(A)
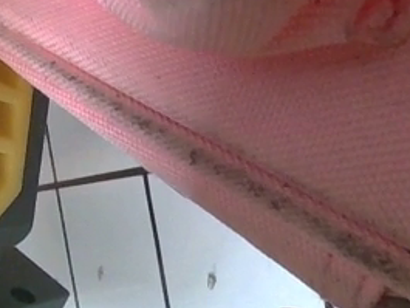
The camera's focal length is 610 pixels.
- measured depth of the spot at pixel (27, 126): 13.7 cm.
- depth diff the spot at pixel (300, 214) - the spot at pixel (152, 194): -20.0 cm.
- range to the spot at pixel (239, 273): 23.4 cm.
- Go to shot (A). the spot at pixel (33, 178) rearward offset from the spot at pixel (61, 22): 4.3 cm.
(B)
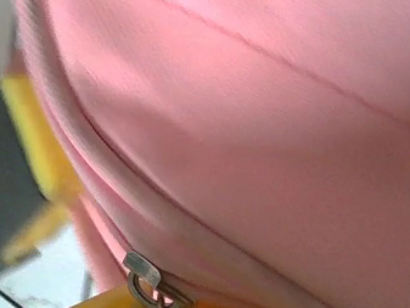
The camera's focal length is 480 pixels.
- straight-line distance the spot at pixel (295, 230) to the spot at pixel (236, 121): 1.9 cm.
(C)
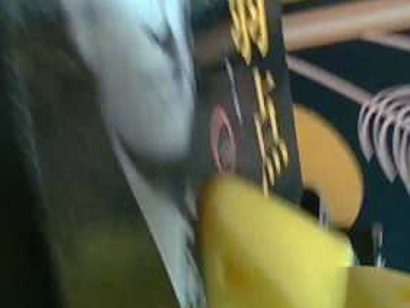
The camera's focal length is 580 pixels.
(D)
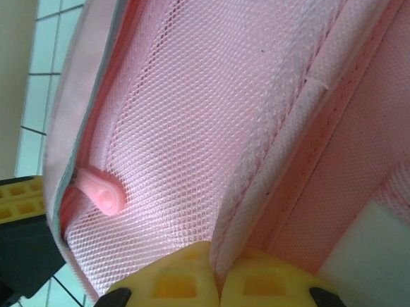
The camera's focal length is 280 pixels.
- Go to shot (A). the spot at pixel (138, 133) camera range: 8.9 cm.
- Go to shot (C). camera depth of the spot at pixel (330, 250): 11.5 cm.
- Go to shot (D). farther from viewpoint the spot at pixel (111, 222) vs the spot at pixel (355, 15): The spot at pixel (111, 222).
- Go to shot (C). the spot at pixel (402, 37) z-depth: 66.5 cm.
